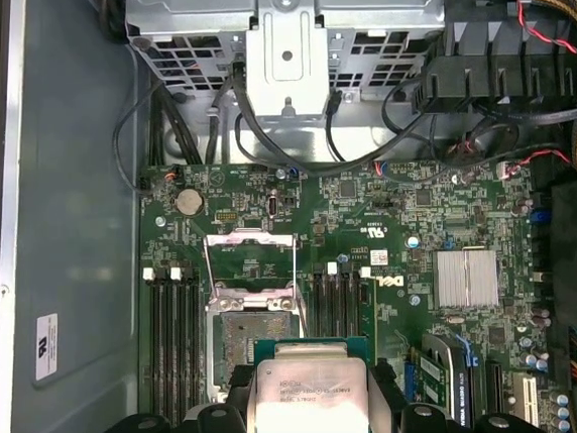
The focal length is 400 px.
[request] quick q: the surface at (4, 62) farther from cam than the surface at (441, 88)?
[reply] No.
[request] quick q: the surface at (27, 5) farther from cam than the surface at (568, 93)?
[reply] No.
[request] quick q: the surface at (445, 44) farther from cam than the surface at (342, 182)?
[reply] No.
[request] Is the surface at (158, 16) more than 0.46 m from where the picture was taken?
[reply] No.
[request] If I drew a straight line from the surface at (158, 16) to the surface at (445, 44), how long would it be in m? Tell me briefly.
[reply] A string stretched from the surface at (158, 16) to the surface at (445, 44) would measure 0.174 m.
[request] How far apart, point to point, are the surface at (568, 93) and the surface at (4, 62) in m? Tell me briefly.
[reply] The real-world distance between the surface at (568, 93) and the surface at (4, 62) is approximately 0.297 m.
